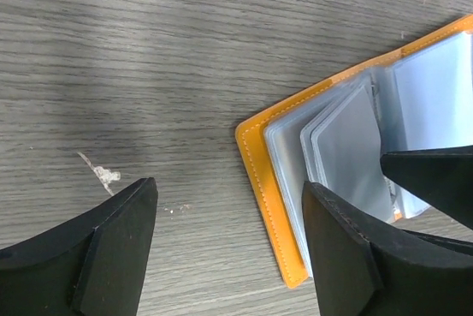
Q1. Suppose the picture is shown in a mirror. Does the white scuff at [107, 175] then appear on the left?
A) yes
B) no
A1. B

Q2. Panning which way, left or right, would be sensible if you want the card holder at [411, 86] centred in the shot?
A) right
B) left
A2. A

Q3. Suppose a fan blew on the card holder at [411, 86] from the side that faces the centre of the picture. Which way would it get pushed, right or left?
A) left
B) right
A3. B

